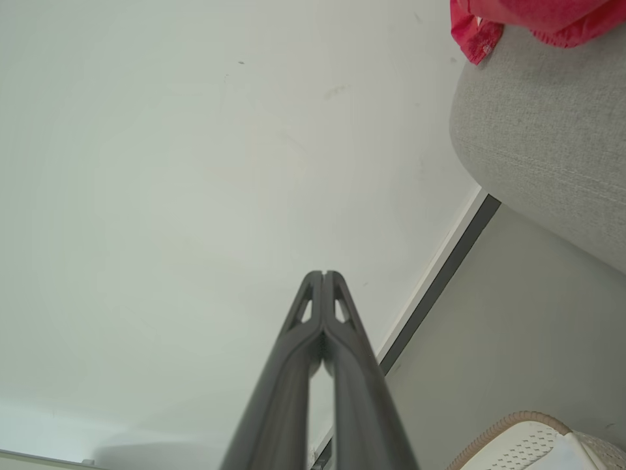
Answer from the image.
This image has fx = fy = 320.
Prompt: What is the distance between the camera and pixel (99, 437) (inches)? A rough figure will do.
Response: 36 in

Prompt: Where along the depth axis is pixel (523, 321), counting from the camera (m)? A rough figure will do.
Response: 0.54 m

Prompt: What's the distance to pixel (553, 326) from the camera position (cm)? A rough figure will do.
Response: 49 cm

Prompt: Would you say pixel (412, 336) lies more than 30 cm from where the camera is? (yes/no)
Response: yes

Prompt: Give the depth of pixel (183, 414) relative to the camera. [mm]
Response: 901 mm

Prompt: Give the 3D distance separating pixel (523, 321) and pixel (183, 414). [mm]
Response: 921 mm

